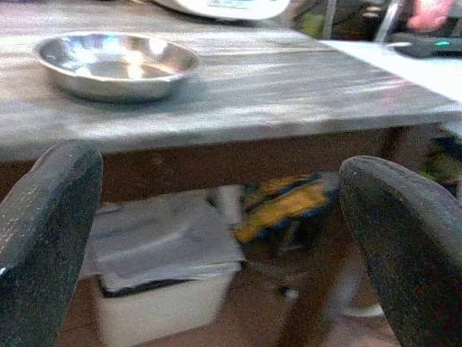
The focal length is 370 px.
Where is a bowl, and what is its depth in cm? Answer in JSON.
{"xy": [101, 66], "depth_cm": 37.5}
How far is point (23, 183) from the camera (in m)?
0.07
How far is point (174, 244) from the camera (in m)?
0.80
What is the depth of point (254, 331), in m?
0.92
